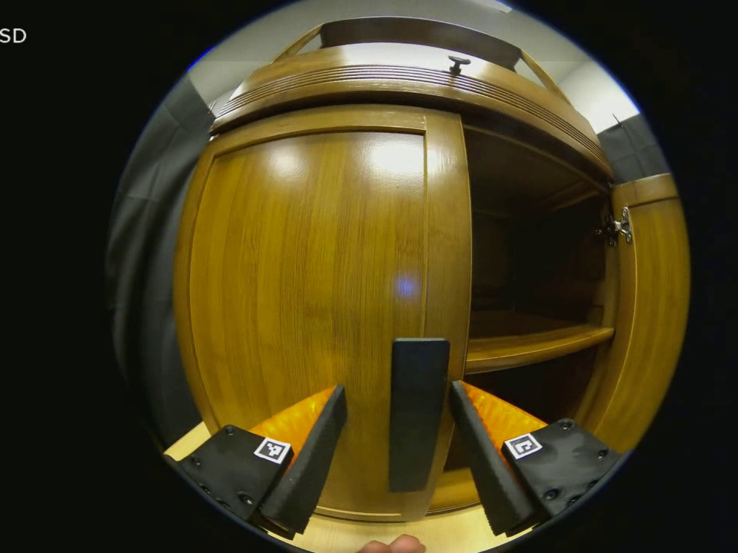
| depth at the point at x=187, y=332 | 155 mm |
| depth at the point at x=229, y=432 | 69 mm |
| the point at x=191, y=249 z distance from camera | 159 mm |
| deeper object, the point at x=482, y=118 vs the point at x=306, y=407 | the point at x=482, y=118 |
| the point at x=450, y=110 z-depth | 149 mm |
